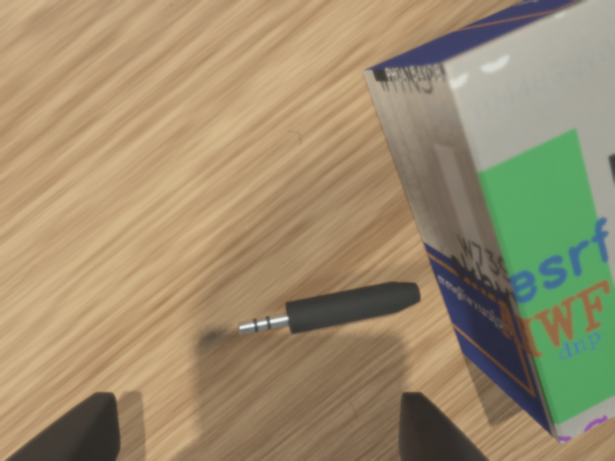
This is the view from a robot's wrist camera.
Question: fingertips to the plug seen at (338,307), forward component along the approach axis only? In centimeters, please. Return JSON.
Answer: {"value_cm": 2.5}

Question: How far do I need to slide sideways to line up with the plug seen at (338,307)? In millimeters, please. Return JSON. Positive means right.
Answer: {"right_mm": 20}

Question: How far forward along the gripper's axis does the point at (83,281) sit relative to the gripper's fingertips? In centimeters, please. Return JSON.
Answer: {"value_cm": 2.0}

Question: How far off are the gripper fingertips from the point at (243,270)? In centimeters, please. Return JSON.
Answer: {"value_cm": 4.0}

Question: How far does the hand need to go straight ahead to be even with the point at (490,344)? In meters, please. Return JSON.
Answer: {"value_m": 0.015}

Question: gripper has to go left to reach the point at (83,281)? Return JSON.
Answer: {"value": true}

